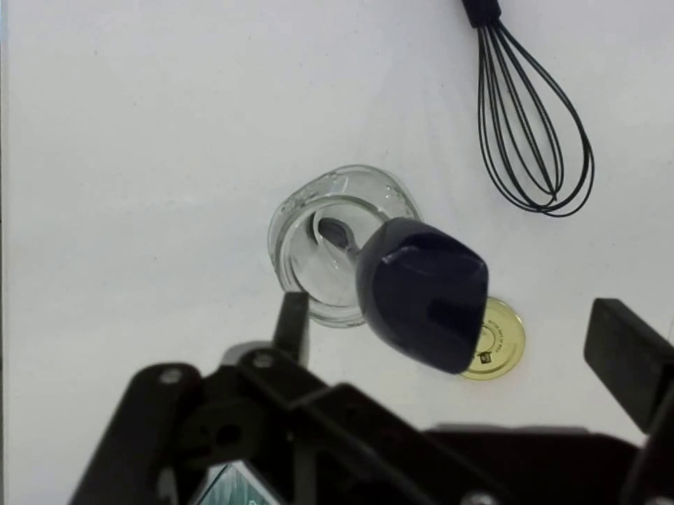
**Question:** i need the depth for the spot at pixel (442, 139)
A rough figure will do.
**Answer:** Around 39 cm

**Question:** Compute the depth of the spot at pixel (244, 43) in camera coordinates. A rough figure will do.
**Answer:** Around 41 cm

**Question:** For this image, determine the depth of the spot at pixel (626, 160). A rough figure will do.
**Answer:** Around 37 cm

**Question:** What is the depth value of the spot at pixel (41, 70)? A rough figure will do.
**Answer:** Around 44 cm

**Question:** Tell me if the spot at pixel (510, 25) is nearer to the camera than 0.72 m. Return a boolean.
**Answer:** True

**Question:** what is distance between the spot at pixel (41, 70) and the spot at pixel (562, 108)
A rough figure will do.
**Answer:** Around 42 cm

